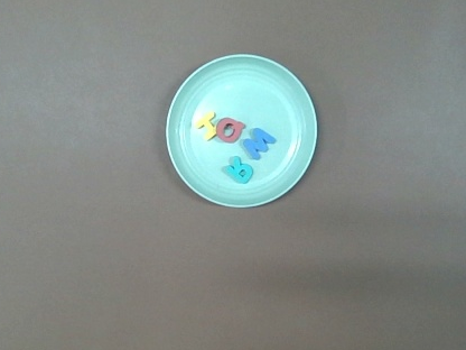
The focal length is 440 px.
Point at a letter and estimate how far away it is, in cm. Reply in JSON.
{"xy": [254, 146], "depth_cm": 59.2}
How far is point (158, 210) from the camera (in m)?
0.622
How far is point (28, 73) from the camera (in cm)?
60.0
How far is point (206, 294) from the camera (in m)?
0.638
